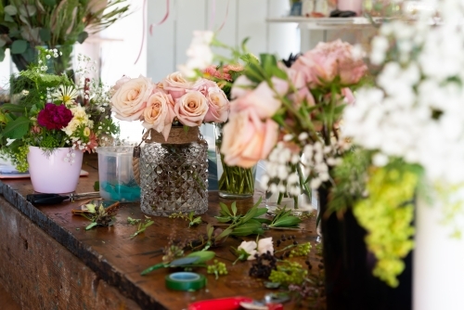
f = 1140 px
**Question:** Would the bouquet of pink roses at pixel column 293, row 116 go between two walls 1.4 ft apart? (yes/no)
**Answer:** Yes.

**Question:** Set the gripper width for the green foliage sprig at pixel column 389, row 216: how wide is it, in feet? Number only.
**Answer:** 0.2

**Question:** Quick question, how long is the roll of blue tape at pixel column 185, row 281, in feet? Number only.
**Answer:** 0.2

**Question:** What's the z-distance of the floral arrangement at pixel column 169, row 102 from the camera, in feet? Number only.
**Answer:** 6.9

